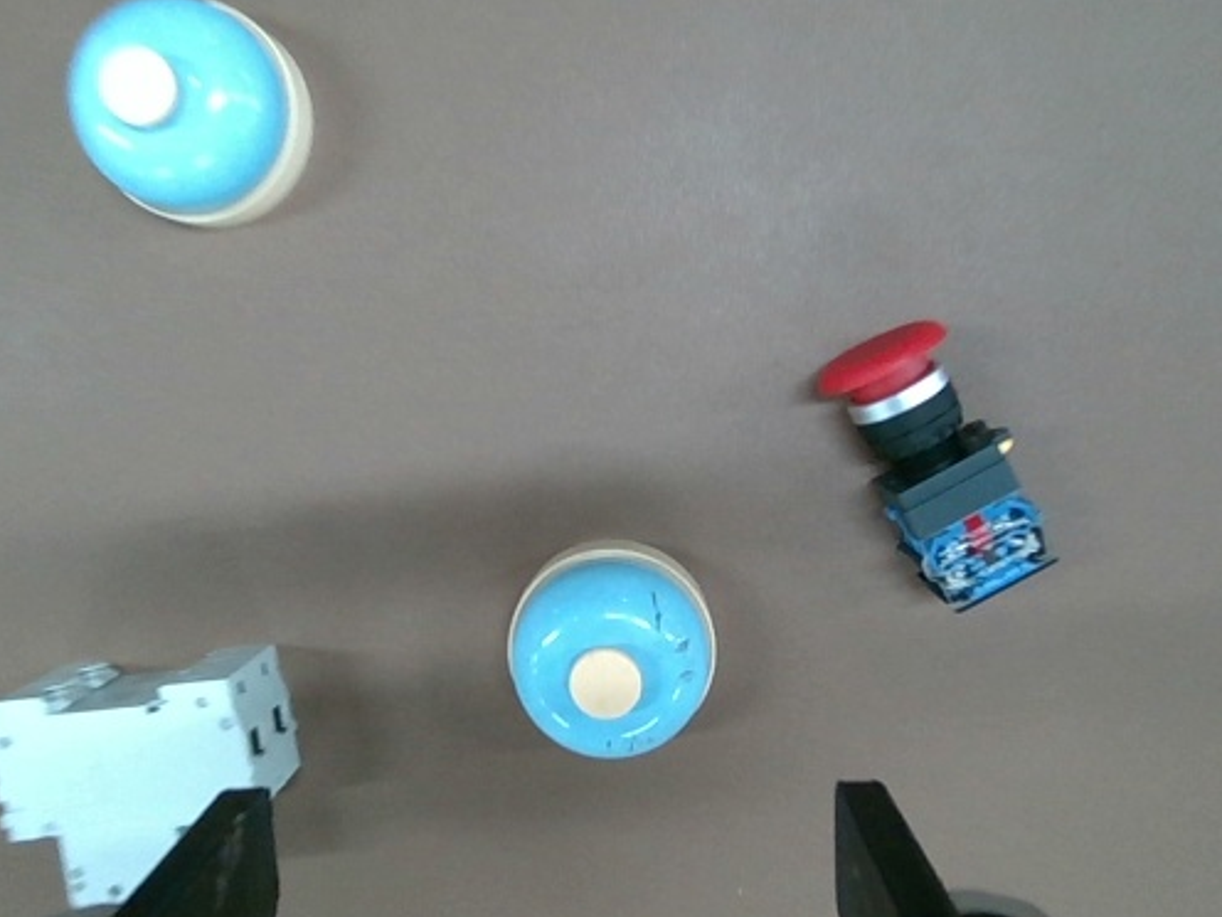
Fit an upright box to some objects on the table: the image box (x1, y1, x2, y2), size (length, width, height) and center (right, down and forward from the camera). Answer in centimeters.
red emergency stop button: [818, 320, 946, 407]; [3.5, 1.5, 3.5]; [7.7, -2.7, 27.4] cm

